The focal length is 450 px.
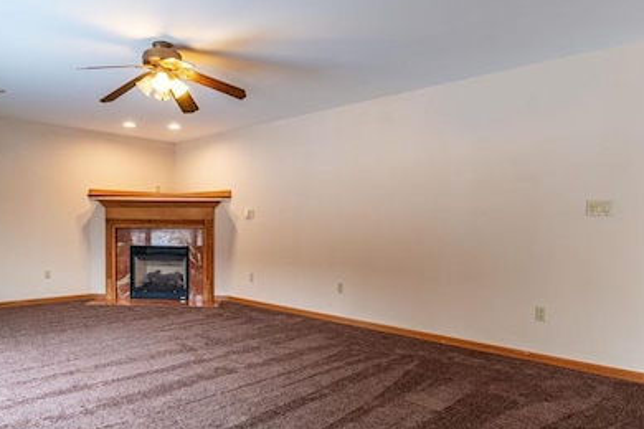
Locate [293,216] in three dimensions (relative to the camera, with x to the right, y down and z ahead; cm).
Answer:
(-39, 5, 561)

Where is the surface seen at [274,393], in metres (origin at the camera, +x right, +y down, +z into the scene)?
(-0.31, 1.15, 2.81)

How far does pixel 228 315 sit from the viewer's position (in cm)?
514

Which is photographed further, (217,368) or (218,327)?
(218,327)

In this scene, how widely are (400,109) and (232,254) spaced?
9.70ft

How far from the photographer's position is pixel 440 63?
3.92m

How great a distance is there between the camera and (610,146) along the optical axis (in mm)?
3742

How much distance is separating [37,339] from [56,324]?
612mm

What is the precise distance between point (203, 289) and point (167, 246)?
78 centimetres

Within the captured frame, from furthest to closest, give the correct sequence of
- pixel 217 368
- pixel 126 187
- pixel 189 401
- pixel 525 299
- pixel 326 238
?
1. pixel 126 187
2. pixel 326 238
3. pixel 525 299
4. pixel 217 368
5. pixel 189 401

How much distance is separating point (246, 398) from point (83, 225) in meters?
4.40

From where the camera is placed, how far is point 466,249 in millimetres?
4313

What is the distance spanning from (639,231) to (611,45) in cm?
134

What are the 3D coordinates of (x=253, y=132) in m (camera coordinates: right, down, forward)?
(-0.95, -1.06, 6.07)

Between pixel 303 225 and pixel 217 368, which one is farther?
pixel 303 225

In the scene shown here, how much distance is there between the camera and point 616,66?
12.3 ft

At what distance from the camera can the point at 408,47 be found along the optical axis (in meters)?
3.51

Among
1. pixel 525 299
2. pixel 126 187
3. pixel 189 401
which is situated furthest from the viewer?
pixel 126 187

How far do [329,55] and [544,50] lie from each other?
61.6 inches

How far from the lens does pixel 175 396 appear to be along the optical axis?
2652 mm

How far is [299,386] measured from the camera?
9.72 ft

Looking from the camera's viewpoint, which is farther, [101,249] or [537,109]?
[101,249]

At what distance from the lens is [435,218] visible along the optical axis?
4507mm
